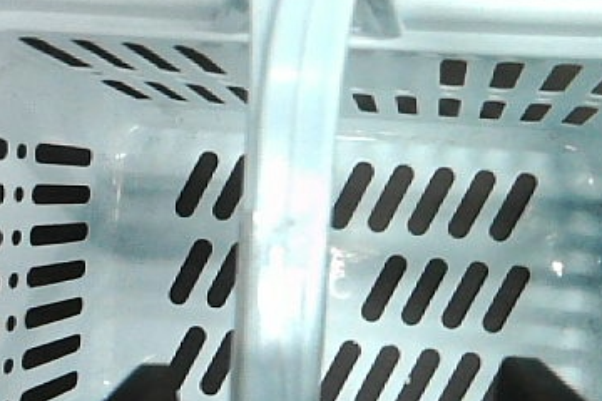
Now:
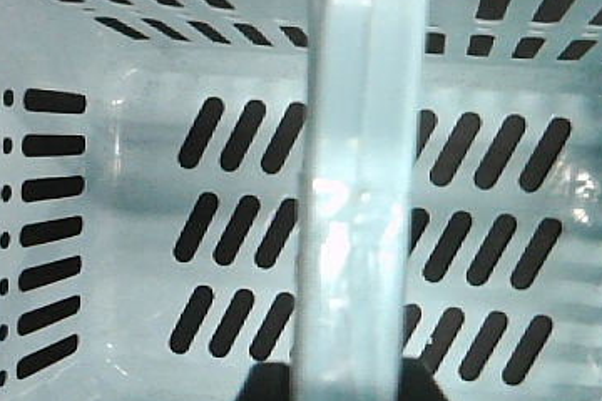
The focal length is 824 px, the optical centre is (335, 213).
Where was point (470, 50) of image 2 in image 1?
[441, 112]
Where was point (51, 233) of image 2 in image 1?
[55, 275]
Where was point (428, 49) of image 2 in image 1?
[403, 110]
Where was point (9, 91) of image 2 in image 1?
[22, 145]
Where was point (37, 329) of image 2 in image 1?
[40, 365]
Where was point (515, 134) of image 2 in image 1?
[486, 188]
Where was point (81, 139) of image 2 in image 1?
[86, 189]
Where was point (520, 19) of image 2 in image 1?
[479, 85]
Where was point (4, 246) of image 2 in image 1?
[12, 286]
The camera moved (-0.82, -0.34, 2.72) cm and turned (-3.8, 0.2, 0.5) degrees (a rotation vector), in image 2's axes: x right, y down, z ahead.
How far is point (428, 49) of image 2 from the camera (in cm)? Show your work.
Match in image 1: (403, 110)
Lens distortion: small
With the camera's turn undone = (403, 110) rotated by (3.8, -0.2, -0.5) degrees = (400, 53)
Disparity in x = 400 - 428 = -28 px
Pixels from centre = 400 - 335 = 65 px
Depth = (focal length * move right - pixels from centre * move ahead) / disparity = (824 * (-0.82) - 65 * 2.72) / (-28) = (-675.68 - 176.8) / (-28) = -852.48 / (-28) = 30.4 cm
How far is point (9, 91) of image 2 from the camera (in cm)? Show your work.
Match in image 1: (22, 145)
Lens distortion: small
With the camera's turn undone = (22, 145) rotated by (3.8, -0.2, -0.5) degrees = (15, 92)
Disparity in x = 15 - 9 = 6 px, too small to triangulate
Estimated depth ≈ 28.6 cm
